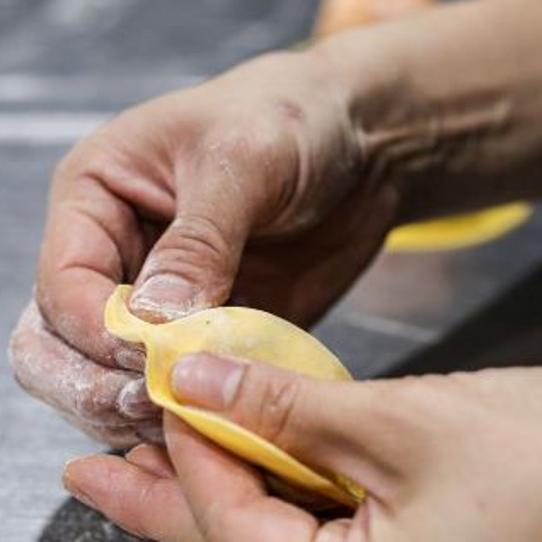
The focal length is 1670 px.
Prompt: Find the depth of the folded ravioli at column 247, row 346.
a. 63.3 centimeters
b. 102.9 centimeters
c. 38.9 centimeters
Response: c

